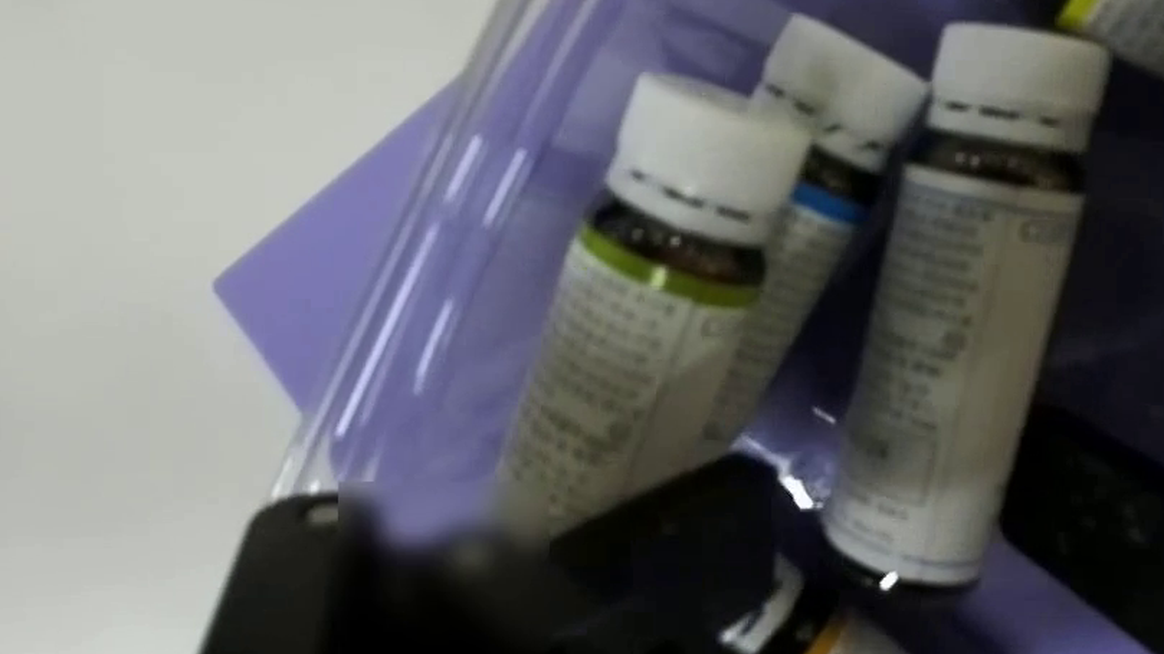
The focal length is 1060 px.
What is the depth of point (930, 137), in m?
0.130
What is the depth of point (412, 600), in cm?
10.4
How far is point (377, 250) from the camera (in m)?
0.184
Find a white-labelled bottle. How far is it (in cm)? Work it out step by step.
Location: (989, 204)
Opposite edges: (894, 586), (1033, 31)
Size in pixels = sqrt((1033 - 894)^2 + (586 - 31)^2) = 572 px
Real size ≈ 7.2 cm
Distance = focal length * real size / size in pixels = 1060 * 7.2 / 572 = 13.3 cm
